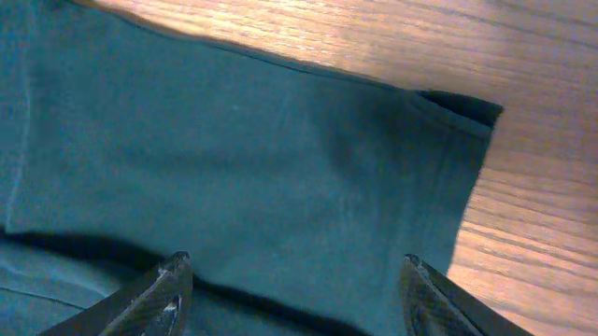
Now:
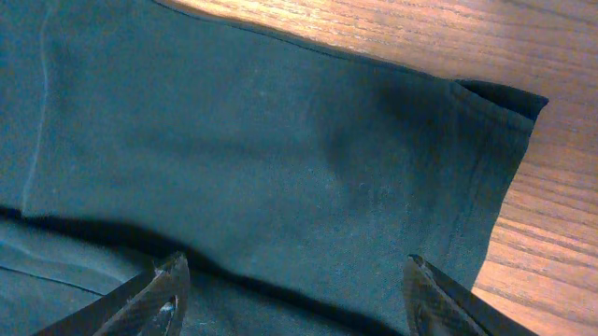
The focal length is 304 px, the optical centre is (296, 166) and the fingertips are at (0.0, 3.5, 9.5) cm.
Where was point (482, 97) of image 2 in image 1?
[441, 106]
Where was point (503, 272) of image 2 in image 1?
[469, 274]
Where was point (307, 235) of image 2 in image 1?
[282, 244]
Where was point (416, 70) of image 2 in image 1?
[379, 82]
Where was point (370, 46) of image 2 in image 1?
[336, 60]
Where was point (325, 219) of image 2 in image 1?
[298, 229]
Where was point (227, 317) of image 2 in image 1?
[201, 327]
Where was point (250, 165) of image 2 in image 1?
[226, 178]
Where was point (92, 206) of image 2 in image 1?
[75, 222]
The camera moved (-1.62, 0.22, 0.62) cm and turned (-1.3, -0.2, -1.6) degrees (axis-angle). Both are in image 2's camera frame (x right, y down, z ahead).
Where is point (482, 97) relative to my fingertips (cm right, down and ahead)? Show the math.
Same point in image 1: (441, 106)
Lens distortion: small
With the camera's turn undone = (441, 106) rotated by (1.3, 0.2, 1.6) degrees = (445, 103)
Shift in x = 445 − 482 = -37 px
Pixels from centre = 445 − 296 = 149 px
Depth = (focal length × move right − pixels from centre × move ahead) ÷ shift = (304 × (-1.62) − 149 × 0.62) ÷ (-37) = (-492.48 − 92.38) ÷ (-37) = -584.86 ÷ (-37) = 15.8 cm
Right of the camera = (x − centre x) × depth ÷ focal length = (482 − 296) × 15.8 ÷ 304 = 9.7 cm
Down from the camera = (y − centre y) × depth ÷ focal length = (97 − 166) × 15.8 ÷ 304 = -3.6 cm
Offset = (right, down, depth) − fingertips = (9.7, -3.6, 15.8) − (0.0, 3.5, 9.5) = (9.7, -7.1, 6.3) cm
If I closed now, would that point be between the fingertips? no
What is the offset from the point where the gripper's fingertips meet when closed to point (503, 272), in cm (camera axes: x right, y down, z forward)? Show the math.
Same point in image 1: (469, 274)
Lens distortion: small
With the camera's turn undone = (469, 274) rotated by (1.3, 0.2, 1.6) degrees = (466, 271)
Shift in x = 466 − 503 = -37 px
Pixels from centre = 466 − 296 = 170 px
Depth = (focal length × move right − pixels from centre × move ahead) ÷ shift = (304 × (-1.62) − 170 × 0.62) ÷ (-37) = (-492.48 − 105.4) ÷ (-37) = -597.88 ÷ (-37) = 16.2 cm
Right of the camera ≈ 11.2 cm
Down from the camera ≈ 5.7 cm
Offset = (right, down, depth) − fingertips = (11.2, 5.7, 16.2) − (0.0, 3.5, 9.5) = (11.2, 2.2, 6.7) cm
If I closed now, would that point be between the fingertips? no
